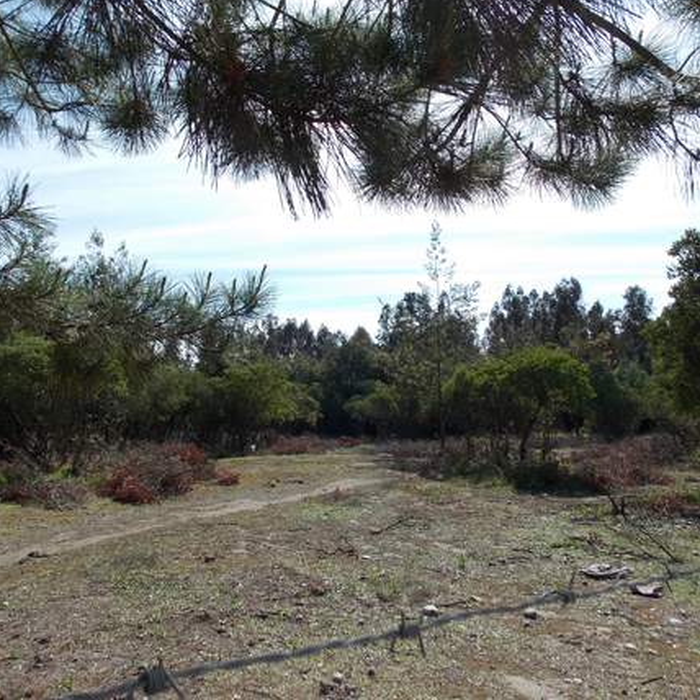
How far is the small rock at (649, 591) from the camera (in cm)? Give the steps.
Edge pixels: (630, 589), (664, 589)
Actual size: about 22.3 cm
Apparent size = 664 - 630 = 34 px
Focal length: about 750 px
Depth = focal length * actual size / apparent size = 750 * 22.3 / 34 = 491.9 cm
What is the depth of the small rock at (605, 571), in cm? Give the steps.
Edge pixels: (579, 571), (630, 571)
Actual size: about 37.3 cm
Apparent size = 630 - 579 = 51 px
Depth = focal length * actual size / apparent size = 750 * 37.3 / 51 = 548.5 cm
